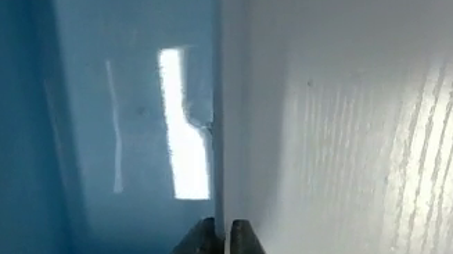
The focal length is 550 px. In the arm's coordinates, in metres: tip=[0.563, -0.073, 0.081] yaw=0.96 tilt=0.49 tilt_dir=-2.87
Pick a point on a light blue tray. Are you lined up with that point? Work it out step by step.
Light blue tray: pixel (68, 114)
Spot straight below the gripper: (293, 136)
Offset right in the picture: about -0.078 m
Offset up in the picture: about 0.005 m
Picture right, in the arm's axes = (cos(yaw), sin(yaw)) = (cos(0.96), sin(0.96)) = (0.574, 0.819)
Picture up, in the arm's axes = (-sin(yaw), cos(yaw)) = (-0.819, 0.574)
Move = offset right * picture right + offset up * picture up = -0.078 * (0.574, 0.819) + 0.005 * (-0.819, 0.574) = (-0.049, -0.061) m
New position = tip + move = (0.563, -0.073) + (-0.049, -0.061) = (0.514, -0.134) m
Length of the move = sqrt((-0.049)^2 + (-0.061)^2) = 0.078 m
Lined up (within 0.02 m)? 0.078 >= 0.02, so no
